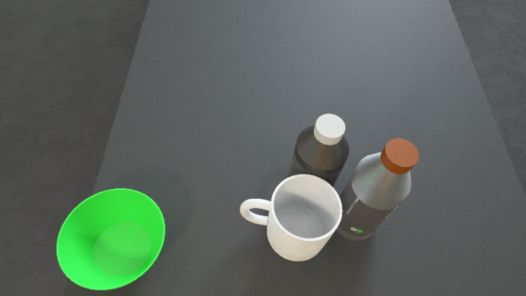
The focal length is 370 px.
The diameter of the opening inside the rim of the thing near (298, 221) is 6.9 centimeters.
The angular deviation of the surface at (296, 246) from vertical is 0°.
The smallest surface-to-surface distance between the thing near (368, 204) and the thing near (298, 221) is 1.0 centimeters.
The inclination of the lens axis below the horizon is 58°.
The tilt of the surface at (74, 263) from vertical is 27°.
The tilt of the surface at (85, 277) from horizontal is 64°.
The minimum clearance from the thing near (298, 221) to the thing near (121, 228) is 8.2 centimeters.
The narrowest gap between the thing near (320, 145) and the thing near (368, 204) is 1.4 centimeters.
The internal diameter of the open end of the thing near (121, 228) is 10.5 centimeters.
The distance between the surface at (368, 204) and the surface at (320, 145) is 7.6 centimeters.
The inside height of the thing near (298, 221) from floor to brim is 7.5 centimeters.
